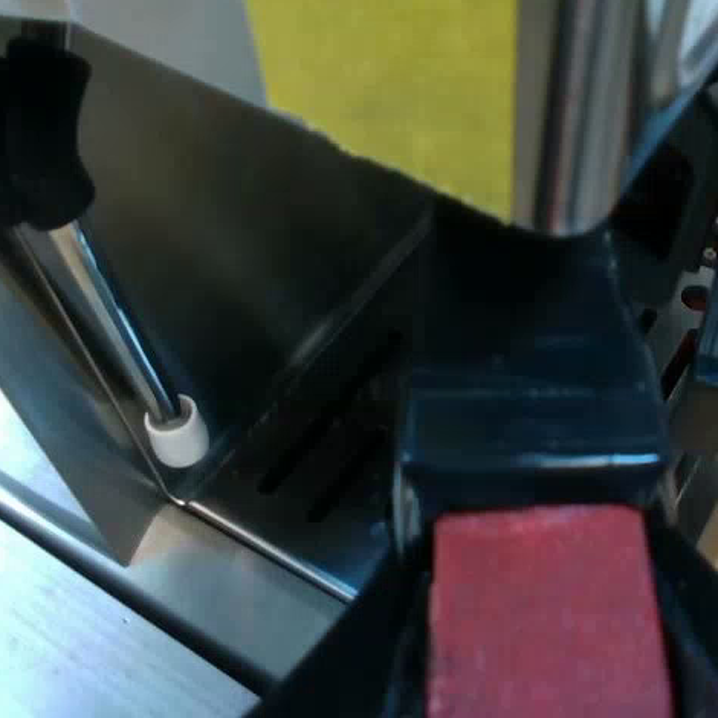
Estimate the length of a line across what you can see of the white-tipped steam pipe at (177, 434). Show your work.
Real size ≈ 1.4 cm
Endpoints: (151, 448), (204, 422)
Apparent size = √((204 - 151)² + (448 - 422)²) = 59 px
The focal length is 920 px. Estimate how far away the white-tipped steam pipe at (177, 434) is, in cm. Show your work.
Distance = focal length × real size / apparent size = 920 × 1.4 / 59 = 21.8 cm
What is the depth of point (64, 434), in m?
0.20
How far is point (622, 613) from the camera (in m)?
0.08
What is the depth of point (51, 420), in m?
0.20
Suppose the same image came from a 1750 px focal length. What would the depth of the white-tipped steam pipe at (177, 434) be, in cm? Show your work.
Distance = focal length × real size / apparent size = 1750 × 1.4 / 59 = 41.5 cm
